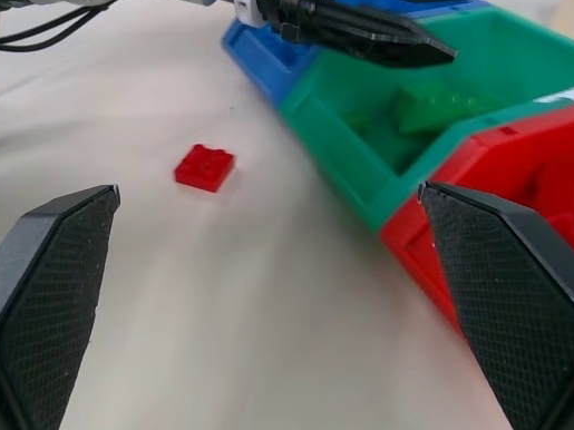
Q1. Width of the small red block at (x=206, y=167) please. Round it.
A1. 3 centimeters.

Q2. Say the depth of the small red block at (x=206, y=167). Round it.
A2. 29 centimeters.

